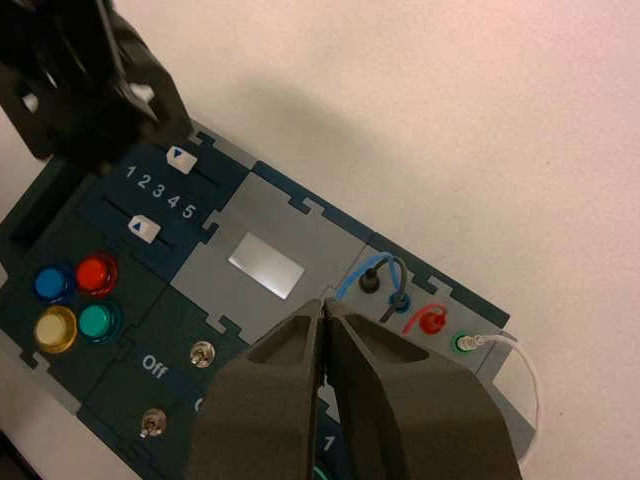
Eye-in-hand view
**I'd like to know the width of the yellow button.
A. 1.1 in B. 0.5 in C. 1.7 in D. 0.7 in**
A.

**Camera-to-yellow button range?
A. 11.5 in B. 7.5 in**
A.

